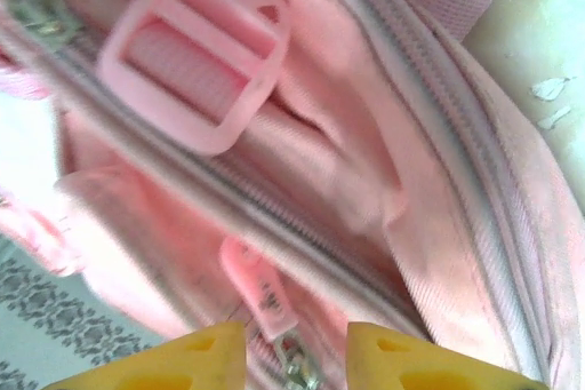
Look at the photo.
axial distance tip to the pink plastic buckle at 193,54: 27 millimeters
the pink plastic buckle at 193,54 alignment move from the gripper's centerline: left 22 millimeters, then up 54 millimeters
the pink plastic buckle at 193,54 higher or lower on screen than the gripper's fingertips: higher
